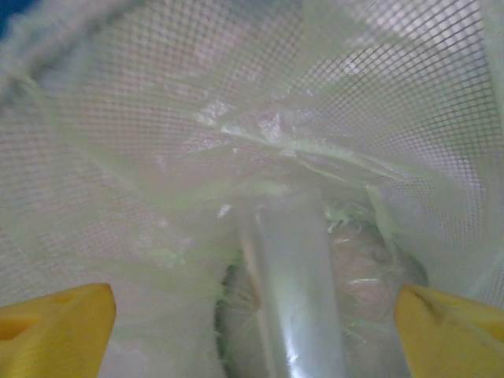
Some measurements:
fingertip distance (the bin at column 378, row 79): 4 in
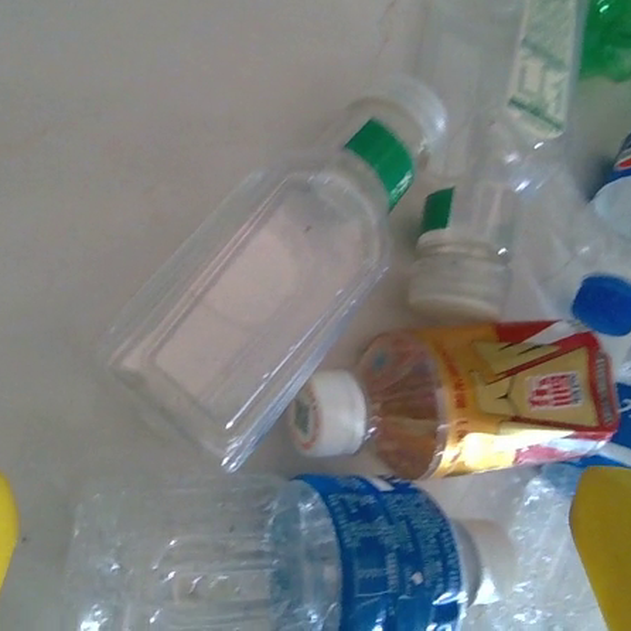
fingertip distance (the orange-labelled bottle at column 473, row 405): 5 in
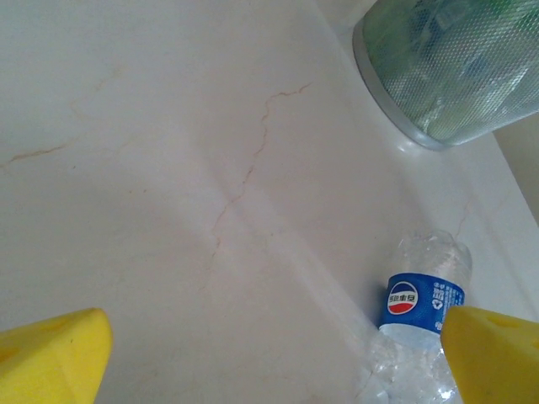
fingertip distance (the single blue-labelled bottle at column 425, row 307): 7 in
